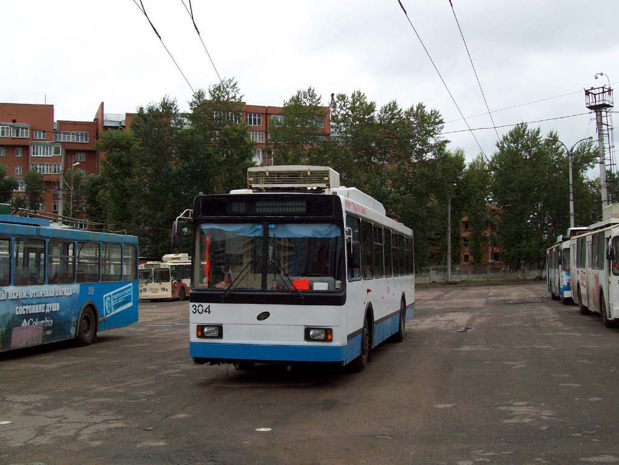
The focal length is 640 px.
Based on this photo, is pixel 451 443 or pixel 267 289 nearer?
pixel 451 443

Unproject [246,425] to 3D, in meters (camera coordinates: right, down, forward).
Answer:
(-0.68, 2.07, 6.90)

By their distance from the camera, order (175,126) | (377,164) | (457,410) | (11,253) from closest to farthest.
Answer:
(457,410), (11,253), (175,126), (377,164)

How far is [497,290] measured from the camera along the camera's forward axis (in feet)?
151

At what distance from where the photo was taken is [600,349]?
1323 centimetres

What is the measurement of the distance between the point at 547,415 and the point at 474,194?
7300 cm

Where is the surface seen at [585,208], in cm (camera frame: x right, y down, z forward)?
(2898, -251, 6750)

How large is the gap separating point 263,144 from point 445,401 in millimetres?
71170

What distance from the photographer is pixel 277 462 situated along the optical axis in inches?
219

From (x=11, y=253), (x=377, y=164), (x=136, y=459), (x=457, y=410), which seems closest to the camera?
(x=136, y=459)

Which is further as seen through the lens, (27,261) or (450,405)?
(27,261)

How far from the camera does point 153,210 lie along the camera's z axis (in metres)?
52.1

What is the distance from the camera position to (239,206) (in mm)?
9133

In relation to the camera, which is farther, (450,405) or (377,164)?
(377,164)

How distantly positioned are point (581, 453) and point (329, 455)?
224cm

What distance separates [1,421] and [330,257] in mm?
4499

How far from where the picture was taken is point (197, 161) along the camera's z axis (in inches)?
2025

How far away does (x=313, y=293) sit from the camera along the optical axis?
8.77 m

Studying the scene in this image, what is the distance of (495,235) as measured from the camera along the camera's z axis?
2712 inches

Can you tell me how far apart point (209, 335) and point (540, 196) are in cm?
6403

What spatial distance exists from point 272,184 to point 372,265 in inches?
95.4

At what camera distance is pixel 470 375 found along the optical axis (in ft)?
33.4

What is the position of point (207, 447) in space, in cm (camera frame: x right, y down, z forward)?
(-95, 201, 602)
